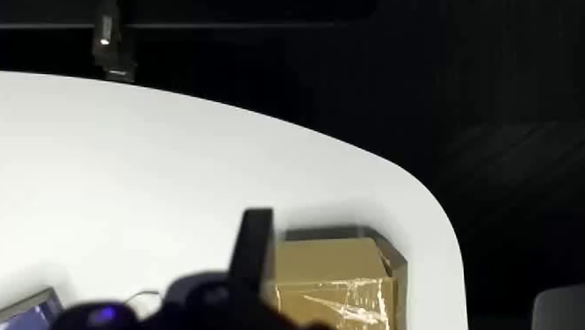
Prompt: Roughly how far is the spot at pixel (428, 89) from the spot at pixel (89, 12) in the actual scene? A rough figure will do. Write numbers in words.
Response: One thousand two hundred fifty-six millimetres.

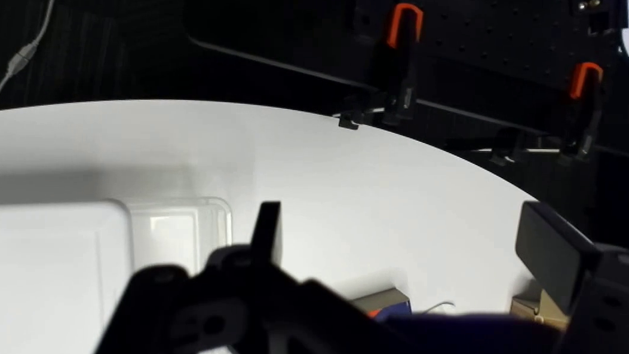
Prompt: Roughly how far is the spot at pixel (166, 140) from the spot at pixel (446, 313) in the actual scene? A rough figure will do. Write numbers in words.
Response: Four hundred forty-three millimetres.

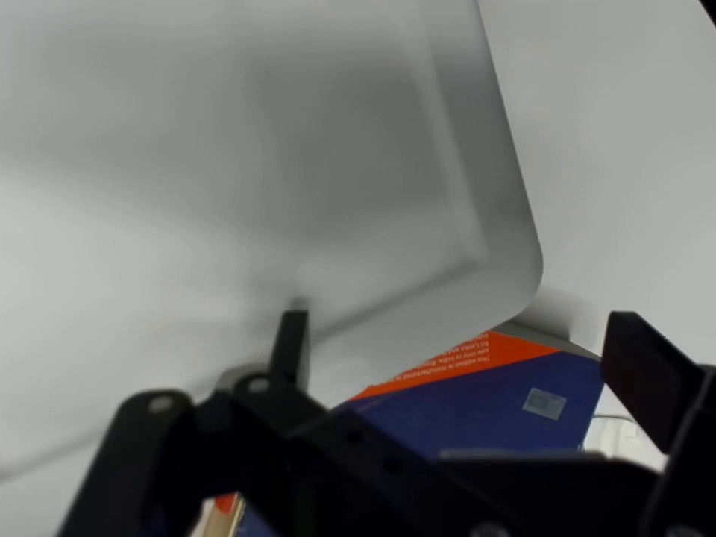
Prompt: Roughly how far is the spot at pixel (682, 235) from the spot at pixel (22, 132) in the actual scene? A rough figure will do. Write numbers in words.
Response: Three hundred seventy-six millimetres.

